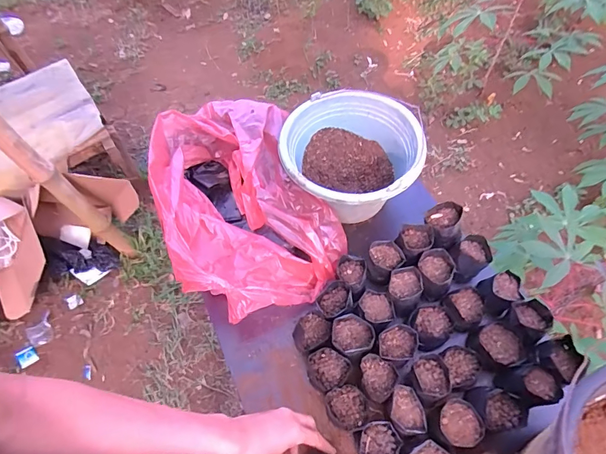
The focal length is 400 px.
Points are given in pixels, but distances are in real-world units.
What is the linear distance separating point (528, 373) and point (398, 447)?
0.725 feet

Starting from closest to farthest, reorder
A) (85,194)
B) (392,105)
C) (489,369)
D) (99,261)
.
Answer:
(489,369), (392,105), (85,194), (99,261)

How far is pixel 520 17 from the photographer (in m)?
2.061

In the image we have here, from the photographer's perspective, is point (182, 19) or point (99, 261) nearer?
point (99, 261)

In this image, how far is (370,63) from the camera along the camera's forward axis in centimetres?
231.8

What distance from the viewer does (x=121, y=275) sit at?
157.2 centimetres

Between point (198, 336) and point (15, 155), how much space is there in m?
0.809

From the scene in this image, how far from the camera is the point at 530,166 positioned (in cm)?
178.8

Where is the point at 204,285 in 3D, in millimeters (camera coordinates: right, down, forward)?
(-154, 91, 630)

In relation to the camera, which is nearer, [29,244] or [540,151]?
[29,244]

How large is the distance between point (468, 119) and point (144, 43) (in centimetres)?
185.9

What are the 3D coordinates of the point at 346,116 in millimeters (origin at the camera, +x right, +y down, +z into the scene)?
(86, -223, 811)

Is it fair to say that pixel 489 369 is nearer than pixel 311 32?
Yes

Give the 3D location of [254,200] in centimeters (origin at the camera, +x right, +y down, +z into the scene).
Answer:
(-8.8, -4.8, 73.8)

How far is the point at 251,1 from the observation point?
8.405 feet

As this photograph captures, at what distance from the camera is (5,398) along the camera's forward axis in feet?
1.057

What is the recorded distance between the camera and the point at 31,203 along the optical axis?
136.7 cm

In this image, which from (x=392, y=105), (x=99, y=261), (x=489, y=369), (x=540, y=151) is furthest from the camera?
(x=540, y=151)

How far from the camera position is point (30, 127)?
145.1 centimetres

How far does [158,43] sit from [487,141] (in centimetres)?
190.7

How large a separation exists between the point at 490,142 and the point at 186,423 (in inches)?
74.61

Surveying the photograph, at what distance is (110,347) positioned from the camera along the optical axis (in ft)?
4.729

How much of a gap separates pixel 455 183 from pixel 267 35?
1.475 metres
